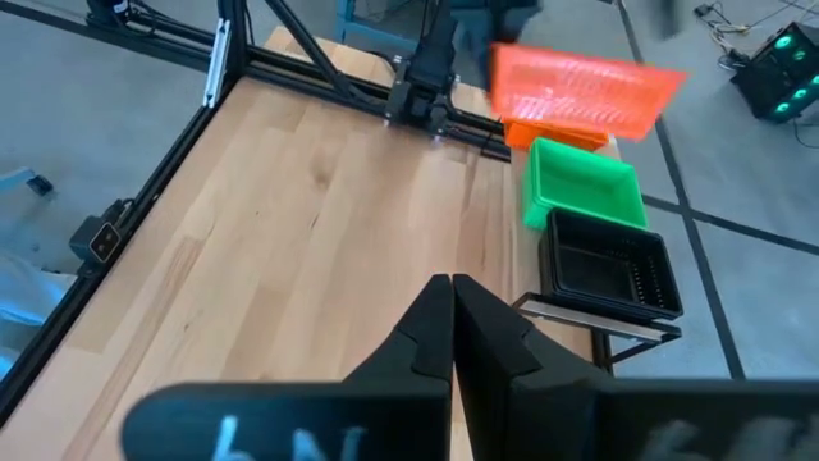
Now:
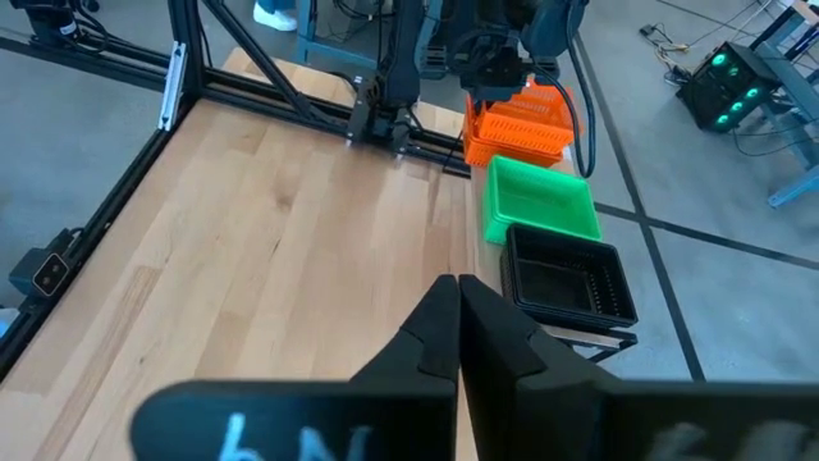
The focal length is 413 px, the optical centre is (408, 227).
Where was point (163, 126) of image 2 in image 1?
[207, 103]
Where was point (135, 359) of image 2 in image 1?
[179, 325]
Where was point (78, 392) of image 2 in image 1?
[129, 353]
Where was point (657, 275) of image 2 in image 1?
[699, 271]
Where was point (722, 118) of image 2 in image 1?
[782, 106]
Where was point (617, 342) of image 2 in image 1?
[659, 334]
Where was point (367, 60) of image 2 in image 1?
[406, 41]
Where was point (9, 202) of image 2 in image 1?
[66, 176]
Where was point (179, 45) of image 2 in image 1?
[224, 22]
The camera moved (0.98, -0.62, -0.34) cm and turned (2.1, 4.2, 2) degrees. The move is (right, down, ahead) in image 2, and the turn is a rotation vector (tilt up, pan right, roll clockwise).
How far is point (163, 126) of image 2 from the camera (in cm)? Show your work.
In image 1: (207, 103)
Lens distortion: small
Corrected for the turn = (207, 103) rotated by (-2.1, -4.2, -2) degrees = (166, 123)
Shift in x = 166 − 163 = 3 px, too small to triangulate
Depth by eye ≈ 72.7 cm
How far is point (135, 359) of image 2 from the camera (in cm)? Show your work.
In image 1: (179, 325)
Lens distortion: small
Corrected for the turn = (179, 325) rotated by (-2.1, -4.2, -2) degrees = (139, 355)
Shift in x = 139 − 135 = 4 px, too small to triangulate
Depth by eye ≈ 51.0 cm
